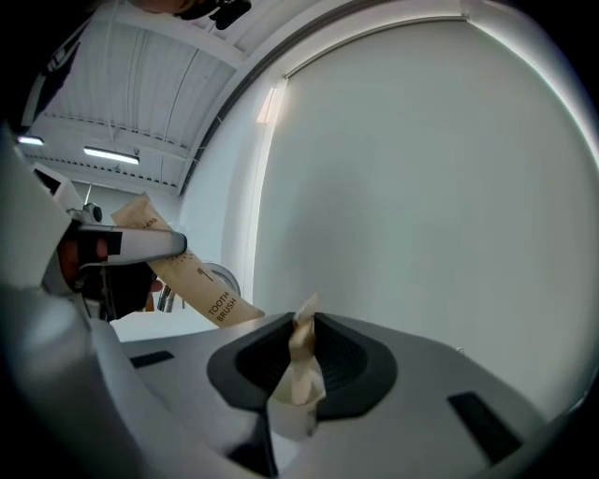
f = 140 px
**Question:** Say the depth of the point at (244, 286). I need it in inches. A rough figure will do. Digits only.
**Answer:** 22

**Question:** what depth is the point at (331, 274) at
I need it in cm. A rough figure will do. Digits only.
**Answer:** 38

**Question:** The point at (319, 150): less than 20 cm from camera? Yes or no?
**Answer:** no

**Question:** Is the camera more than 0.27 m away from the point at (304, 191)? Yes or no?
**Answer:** yes

